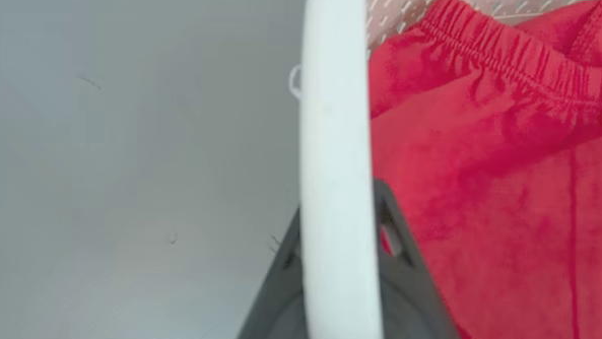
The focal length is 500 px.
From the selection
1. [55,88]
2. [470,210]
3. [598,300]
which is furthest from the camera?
[55,88]

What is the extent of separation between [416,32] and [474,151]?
1.94 inches

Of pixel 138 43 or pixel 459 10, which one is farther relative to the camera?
pixel 138 43

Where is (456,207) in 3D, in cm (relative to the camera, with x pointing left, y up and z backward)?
(-5.3, -1.3, -16.7)

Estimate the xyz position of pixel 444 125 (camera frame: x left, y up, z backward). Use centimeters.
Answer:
(-5.0, 1.6, -17.0)

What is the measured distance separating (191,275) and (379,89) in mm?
268

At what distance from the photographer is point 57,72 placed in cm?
37.7

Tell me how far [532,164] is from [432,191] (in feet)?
0.12

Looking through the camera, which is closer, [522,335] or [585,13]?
[522,335]

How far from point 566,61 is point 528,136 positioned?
3.1 centimetres

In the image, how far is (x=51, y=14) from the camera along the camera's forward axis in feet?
1.23

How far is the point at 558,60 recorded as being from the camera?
0.17m

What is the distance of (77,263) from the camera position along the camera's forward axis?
386 mm

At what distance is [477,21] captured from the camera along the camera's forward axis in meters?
0.18

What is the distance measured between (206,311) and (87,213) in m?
0.12

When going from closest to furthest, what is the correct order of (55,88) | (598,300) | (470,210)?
1. (598,300)
2. (470,210)
3. (55,88)

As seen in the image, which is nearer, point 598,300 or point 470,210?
point 598,300

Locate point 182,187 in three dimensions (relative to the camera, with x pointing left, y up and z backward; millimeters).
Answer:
(92, -13, -391)

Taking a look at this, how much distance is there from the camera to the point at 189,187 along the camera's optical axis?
1.284ft

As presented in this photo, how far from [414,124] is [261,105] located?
23.7 centimetres

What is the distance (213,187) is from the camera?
1.290ft

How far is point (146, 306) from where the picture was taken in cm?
39.3

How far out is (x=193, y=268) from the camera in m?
0.40
